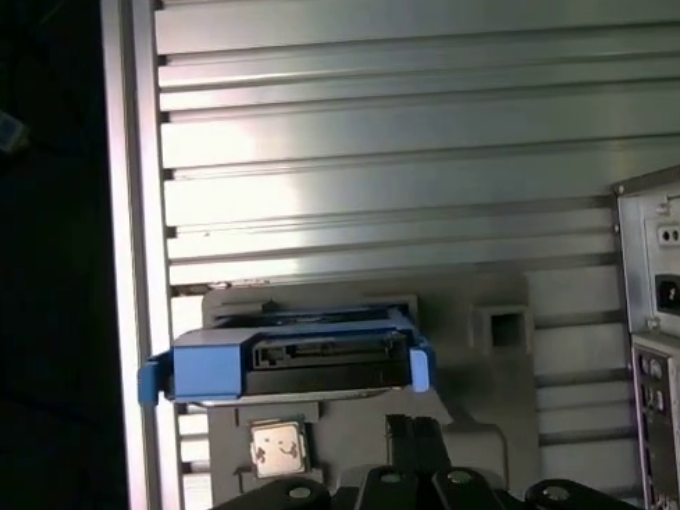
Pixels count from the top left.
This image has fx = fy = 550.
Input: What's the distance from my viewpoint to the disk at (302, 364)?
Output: ~0.222 meters
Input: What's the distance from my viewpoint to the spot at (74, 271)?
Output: ~1.233 meters
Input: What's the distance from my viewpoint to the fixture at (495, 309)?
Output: ~0.331 meters
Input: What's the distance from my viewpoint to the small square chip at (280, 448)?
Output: ~0.358 meters
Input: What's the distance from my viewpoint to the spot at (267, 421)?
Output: ~0.360 meters
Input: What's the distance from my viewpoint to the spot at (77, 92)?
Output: ~1.235 meters
